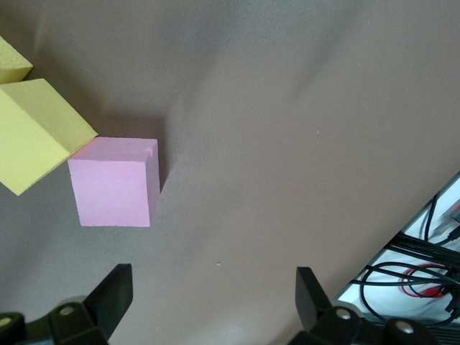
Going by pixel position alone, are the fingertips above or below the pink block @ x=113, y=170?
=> below
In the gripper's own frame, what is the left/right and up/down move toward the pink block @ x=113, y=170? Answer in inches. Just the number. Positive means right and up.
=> -3.3, 2.4
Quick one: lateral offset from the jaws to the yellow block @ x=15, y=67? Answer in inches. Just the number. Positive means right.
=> -6.2
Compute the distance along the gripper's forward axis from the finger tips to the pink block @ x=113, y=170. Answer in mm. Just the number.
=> 61
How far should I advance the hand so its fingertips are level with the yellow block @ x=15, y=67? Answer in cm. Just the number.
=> 6.3
